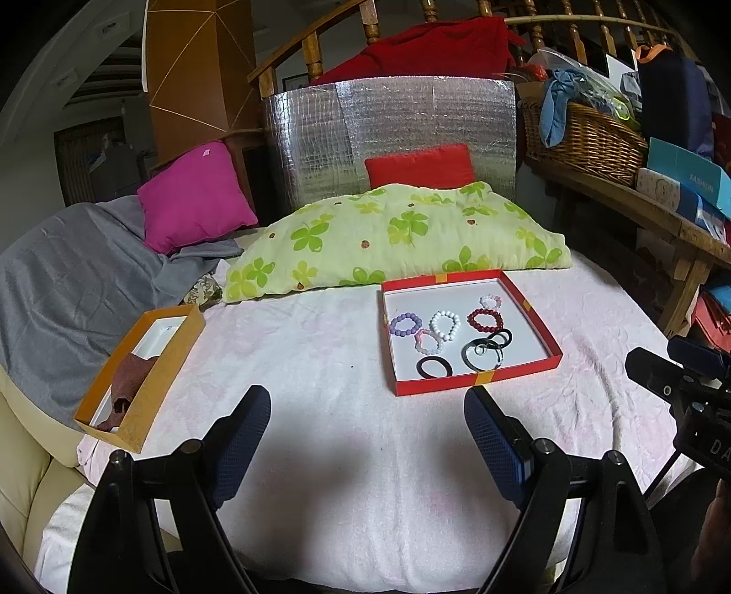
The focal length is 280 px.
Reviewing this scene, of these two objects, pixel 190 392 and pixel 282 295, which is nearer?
pixel 190 392

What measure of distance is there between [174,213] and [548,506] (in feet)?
3.245

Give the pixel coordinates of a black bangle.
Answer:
(483, 354)

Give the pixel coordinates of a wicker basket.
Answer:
(590, 142)

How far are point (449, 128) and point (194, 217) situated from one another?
3.216 ft

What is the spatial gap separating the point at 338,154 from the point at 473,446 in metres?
1.100

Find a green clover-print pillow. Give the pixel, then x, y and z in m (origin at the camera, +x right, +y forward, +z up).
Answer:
(398, 238), at (0.074, 0.606, 0.167)

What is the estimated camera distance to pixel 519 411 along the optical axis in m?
0.320

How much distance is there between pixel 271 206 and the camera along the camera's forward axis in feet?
3.585

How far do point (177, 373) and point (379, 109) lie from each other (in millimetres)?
1088

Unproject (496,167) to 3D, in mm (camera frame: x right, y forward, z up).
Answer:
(537, 943, 596)

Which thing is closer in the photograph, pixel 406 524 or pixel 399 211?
pixel 406 524

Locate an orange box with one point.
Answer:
[151,393]

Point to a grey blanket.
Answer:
(69, 283)

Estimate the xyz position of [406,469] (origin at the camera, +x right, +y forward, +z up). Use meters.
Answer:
(0.049, 0.291, -0.183)

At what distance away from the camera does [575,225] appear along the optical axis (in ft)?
3.221

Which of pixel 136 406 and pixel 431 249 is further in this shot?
pixel 431 249

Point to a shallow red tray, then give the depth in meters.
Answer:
(475,379), 0.359 meters

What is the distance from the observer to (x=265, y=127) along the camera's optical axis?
0.930 meters

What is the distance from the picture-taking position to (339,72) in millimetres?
783

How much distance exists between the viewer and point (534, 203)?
39.93 inches

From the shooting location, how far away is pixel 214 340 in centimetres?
53.7

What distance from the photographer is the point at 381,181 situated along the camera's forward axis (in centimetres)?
100.5
